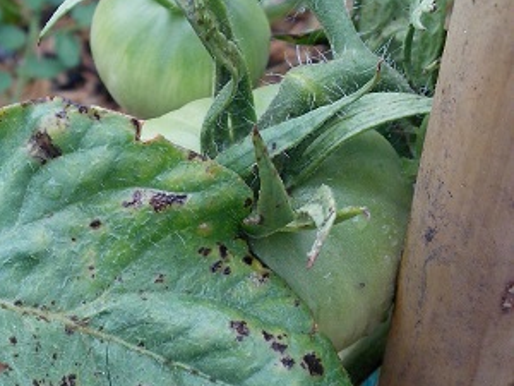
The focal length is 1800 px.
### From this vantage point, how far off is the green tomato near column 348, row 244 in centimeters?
about 31.9 centimetres

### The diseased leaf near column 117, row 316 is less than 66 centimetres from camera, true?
yes

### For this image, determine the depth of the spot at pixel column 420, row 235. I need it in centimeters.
about 31.2 centimetres

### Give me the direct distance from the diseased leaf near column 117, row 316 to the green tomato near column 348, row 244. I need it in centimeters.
about 4.5 centimetres

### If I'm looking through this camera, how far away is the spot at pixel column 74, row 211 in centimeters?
about 30.9 centimetres

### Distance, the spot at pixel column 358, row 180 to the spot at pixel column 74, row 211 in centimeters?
about 5.3 centimetres

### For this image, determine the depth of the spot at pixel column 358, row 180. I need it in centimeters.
about 32.4 centimetres

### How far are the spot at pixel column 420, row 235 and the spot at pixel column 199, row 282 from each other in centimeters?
about 3.9 centimetres

